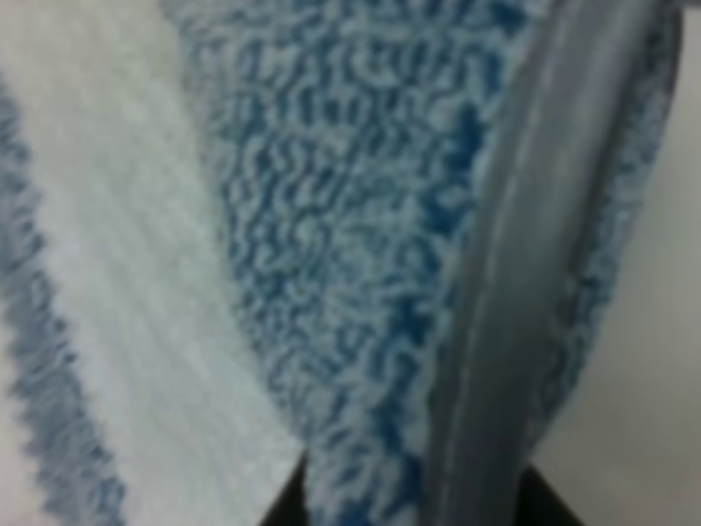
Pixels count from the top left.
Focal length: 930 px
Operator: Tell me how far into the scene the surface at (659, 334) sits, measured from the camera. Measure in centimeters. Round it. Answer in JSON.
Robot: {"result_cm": 31}
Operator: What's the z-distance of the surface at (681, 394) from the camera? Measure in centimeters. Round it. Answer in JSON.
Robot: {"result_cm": 31}
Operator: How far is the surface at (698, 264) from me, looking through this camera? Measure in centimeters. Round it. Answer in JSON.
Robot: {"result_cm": 30}
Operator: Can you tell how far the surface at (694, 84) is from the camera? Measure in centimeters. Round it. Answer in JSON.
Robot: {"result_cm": 28}
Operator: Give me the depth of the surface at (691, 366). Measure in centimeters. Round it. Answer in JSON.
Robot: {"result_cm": 31}
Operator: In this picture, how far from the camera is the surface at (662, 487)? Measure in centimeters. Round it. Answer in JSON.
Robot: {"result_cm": 32}
